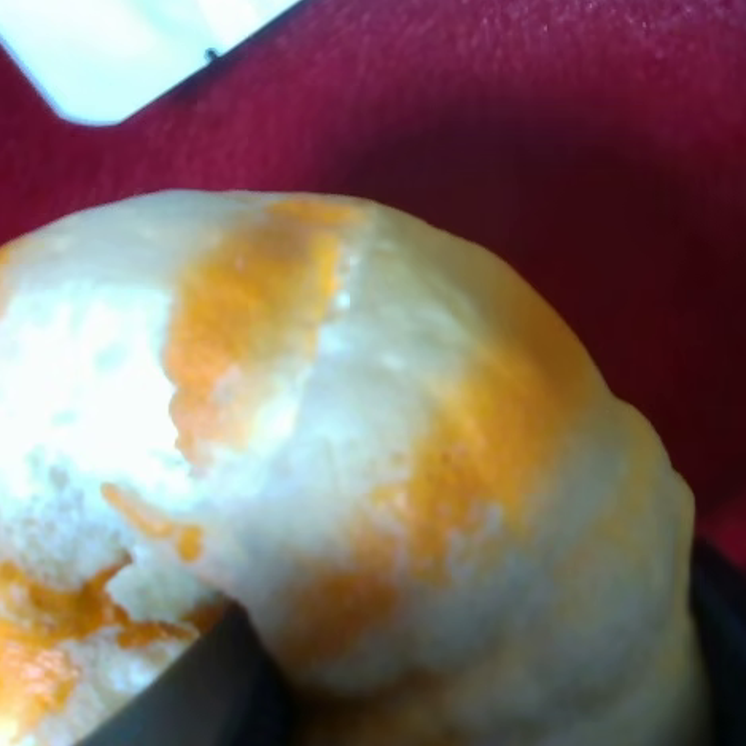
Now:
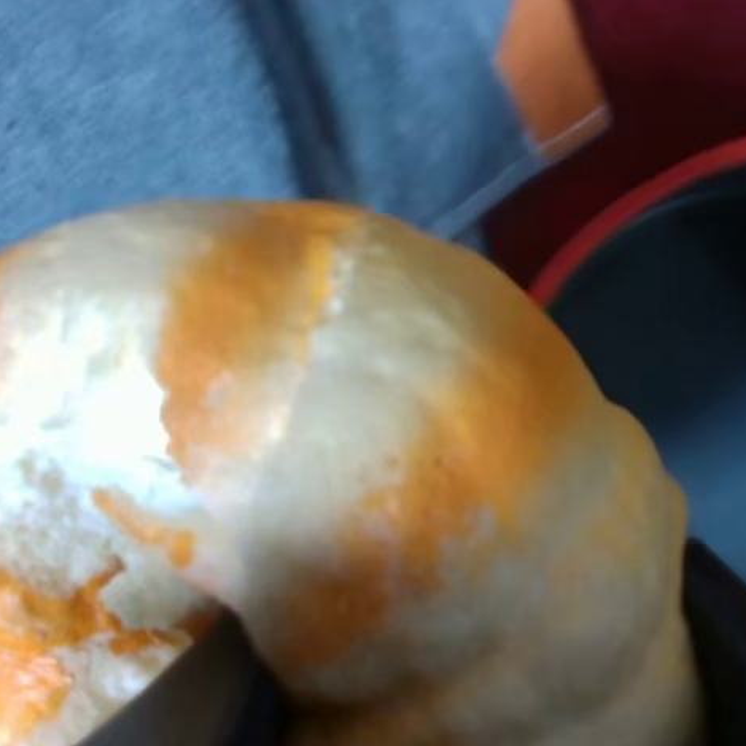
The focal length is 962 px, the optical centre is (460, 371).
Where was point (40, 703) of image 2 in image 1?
moved
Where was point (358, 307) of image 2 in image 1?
moved
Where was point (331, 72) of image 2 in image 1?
out of view
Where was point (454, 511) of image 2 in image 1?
moved
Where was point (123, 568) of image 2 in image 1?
moved
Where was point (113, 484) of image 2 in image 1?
moved
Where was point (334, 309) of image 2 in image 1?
moved
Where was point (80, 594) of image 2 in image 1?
moved
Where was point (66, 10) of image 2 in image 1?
out of view
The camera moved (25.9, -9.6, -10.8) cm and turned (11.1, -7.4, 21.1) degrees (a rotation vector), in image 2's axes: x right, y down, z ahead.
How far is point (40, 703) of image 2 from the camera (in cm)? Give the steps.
In image 1: it moved, so can't triangulate
Depth: about 9.3 cm
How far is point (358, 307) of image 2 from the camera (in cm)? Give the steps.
In image 1: it moved, so can't triangulate
Depth: about 8.8 cm
